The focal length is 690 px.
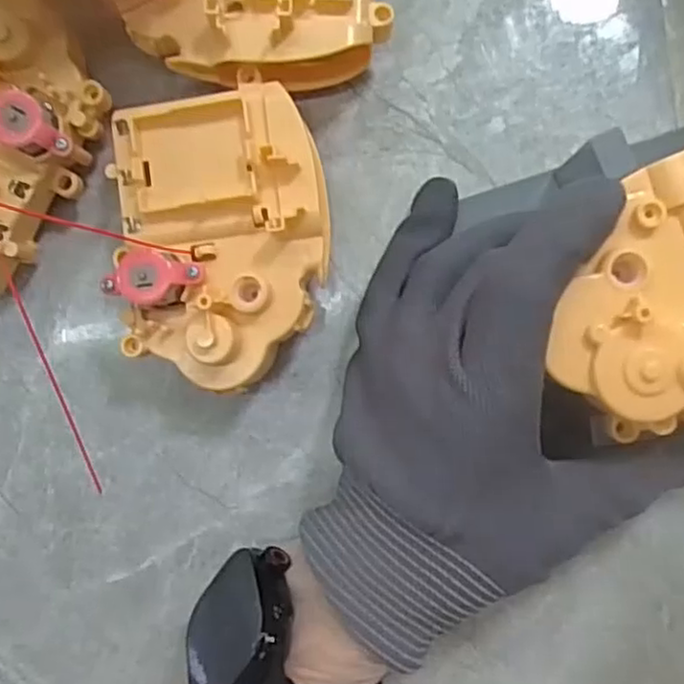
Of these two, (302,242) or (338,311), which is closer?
(302,242)

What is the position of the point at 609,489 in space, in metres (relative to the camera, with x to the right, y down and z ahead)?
(0.080, 0.044, 0.207)

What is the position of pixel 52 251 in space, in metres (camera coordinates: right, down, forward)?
(-0.110, -0.034, 0.263)

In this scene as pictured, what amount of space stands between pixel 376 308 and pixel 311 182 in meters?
0.046

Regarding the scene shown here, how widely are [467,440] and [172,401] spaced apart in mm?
123

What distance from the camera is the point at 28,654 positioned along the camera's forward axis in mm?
264

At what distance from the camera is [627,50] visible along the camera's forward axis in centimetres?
25.3

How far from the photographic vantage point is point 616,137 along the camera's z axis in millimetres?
202

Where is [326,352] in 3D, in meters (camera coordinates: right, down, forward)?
(-0.006, 0.004, 0.260)

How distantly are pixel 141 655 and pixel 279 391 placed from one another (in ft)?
0.369

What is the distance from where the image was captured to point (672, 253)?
0.197 m

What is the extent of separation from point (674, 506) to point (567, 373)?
96mm

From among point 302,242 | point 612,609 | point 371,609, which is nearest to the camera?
point 371,609

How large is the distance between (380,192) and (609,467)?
12.4cm

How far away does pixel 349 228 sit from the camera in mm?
258

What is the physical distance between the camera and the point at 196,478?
0.261m

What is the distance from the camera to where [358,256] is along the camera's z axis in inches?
10.12

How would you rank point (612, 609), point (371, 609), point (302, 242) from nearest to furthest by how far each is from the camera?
point (371, 609) < point (302, 242) < point (612, 609)

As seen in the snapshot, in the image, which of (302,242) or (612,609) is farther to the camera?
(612,609)

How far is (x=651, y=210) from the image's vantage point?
195 millimetres

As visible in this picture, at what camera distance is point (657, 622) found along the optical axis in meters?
0.251

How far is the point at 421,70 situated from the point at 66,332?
6.51 inches

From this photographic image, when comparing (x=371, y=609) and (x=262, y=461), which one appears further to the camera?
(x=262, y=461)
